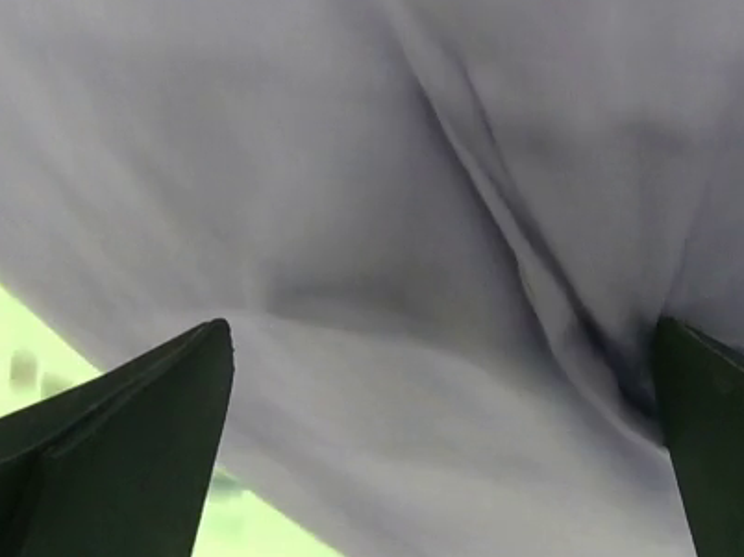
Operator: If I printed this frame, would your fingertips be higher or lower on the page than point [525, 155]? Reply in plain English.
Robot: In the frame, the fingertips appear lower than point [525, 155].
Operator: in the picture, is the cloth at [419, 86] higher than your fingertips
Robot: Yes.
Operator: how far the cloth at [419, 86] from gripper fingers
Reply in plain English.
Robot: The distance from the fingertips to the cloth is 51 mm.
